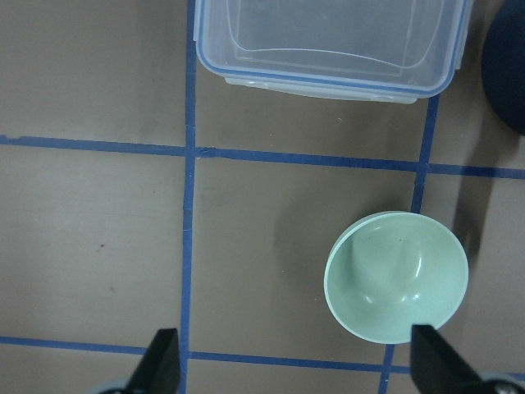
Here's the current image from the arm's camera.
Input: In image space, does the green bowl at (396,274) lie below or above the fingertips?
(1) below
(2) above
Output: (2) above
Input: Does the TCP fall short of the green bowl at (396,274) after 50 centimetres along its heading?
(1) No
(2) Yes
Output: (1) No
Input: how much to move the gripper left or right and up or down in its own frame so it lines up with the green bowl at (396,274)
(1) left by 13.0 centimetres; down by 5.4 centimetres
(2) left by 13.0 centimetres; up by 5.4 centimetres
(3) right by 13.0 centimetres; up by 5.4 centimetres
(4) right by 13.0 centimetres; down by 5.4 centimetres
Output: (4) right by 13.0 centimetres; down by 5.4 centimetres
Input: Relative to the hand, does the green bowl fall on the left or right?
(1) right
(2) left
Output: (1) right
